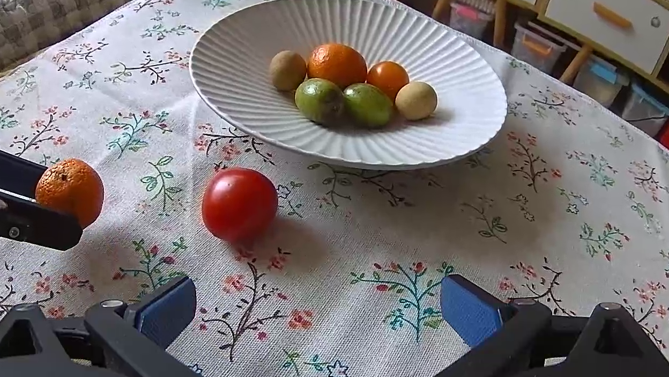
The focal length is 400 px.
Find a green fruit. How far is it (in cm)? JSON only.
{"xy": [370, 108], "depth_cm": 23.7}
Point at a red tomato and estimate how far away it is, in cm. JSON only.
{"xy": [239, 202], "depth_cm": 18.0}
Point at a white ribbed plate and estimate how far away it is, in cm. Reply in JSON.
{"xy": [230, 59], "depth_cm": 25.4}
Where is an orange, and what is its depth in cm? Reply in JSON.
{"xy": [69, 186], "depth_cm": 16.0}
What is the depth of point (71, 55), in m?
0.296
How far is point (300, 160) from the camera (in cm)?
23.5
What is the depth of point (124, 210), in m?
0.199
